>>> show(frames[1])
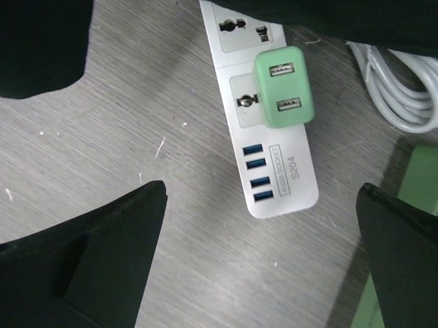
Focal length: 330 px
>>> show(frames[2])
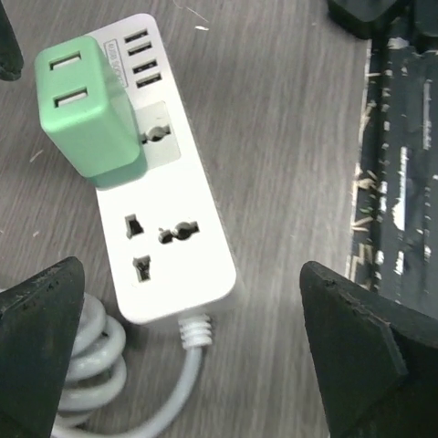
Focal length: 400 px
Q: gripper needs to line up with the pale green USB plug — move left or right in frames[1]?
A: right
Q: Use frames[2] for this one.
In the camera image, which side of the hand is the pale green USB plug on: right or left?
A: left
